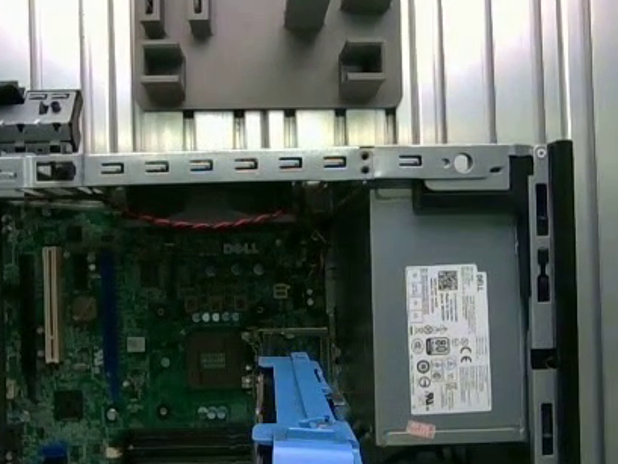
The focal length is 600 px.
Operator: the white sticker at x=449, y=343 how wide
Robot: Approximately 0.042 metres.
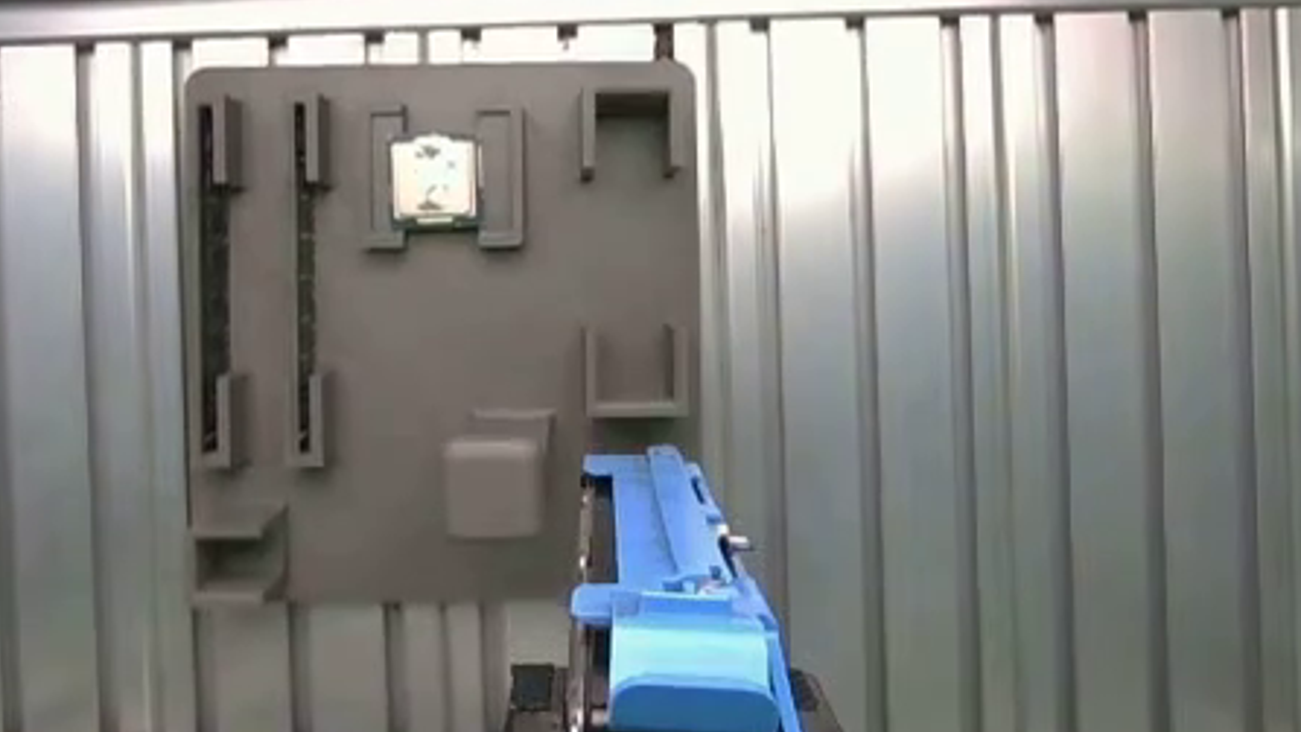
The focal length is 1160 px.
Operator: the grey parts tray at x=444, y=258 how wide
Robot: Approximately 0.198 metres.
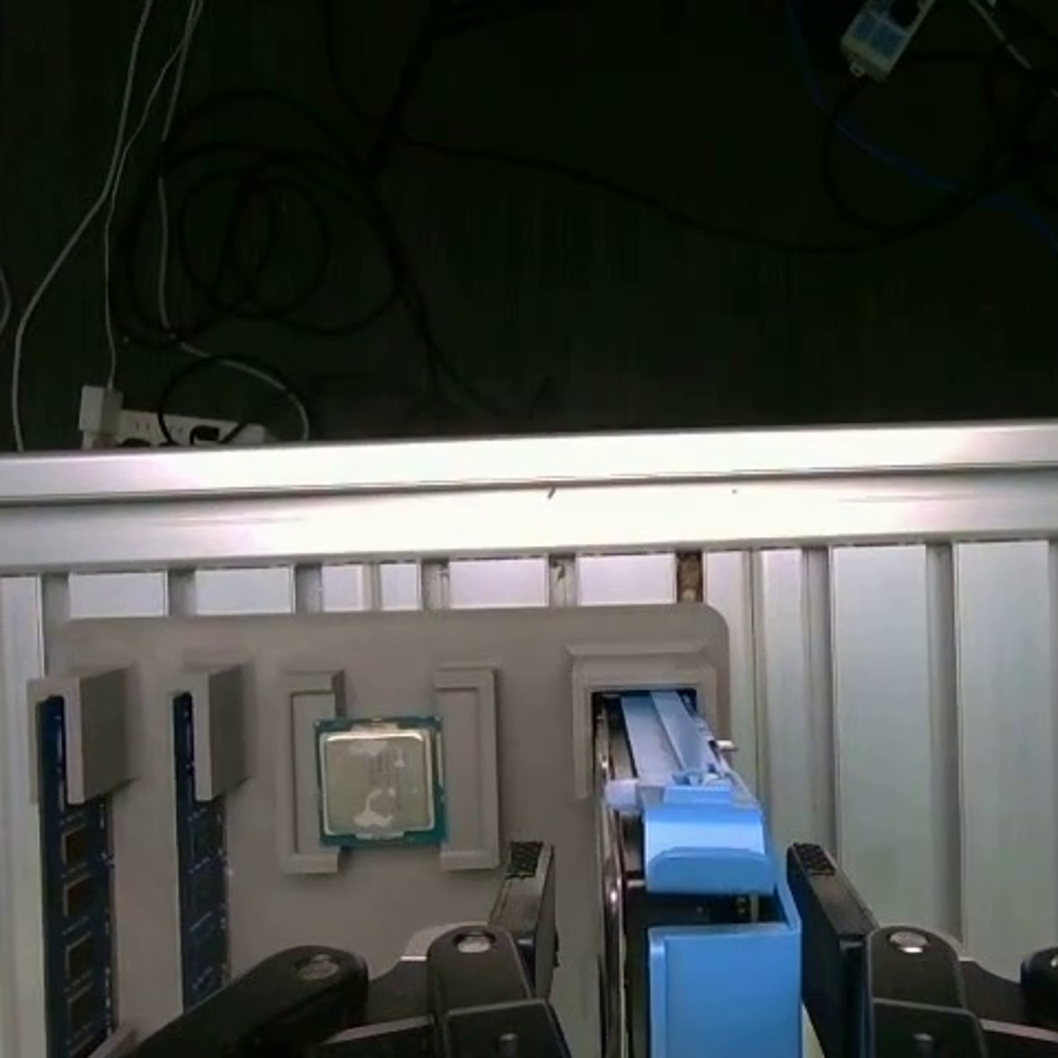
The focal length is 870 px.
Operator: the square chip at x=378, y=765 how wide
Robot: Approximately 0.034 metres.
